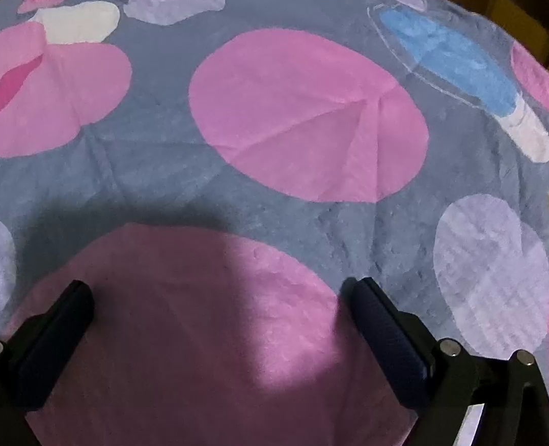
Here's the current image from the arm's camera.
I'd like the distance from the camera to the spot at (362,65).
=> 17.5 cm.
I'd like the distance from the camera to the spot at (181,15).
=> 18.8 cm.
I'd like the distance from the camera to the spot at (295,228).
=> 11.5 cm.
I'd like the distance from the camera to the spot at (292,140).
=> 13.6 cm.
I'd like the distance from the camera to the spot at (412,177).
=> 13.5 cm.
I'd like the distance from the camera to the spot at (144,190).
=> 11.4 cm.
